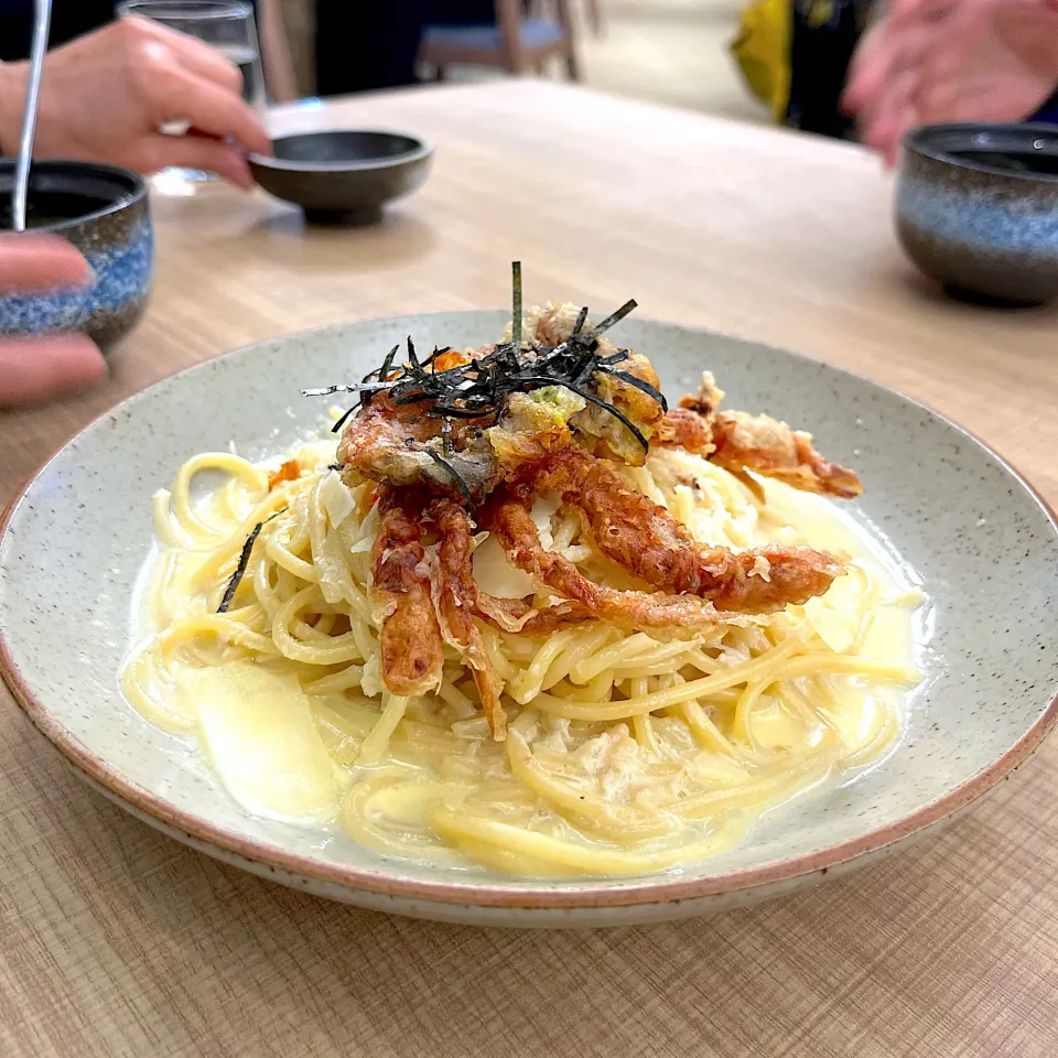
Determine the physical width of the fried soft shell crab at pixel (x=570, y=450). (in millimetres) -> 134 mm.
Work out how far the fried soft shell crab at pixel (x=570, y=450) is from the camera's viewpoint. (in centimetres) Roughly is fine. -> 41 cm.
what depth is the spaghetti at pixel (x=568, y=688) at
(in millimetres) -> 415 mm.
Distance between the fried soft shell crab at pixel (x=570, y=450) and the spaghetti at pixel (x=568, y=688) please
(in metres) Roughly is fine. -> 0.06 m.
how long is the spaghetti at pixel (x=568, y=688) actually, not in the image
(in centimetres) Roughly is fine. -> 20 cm.
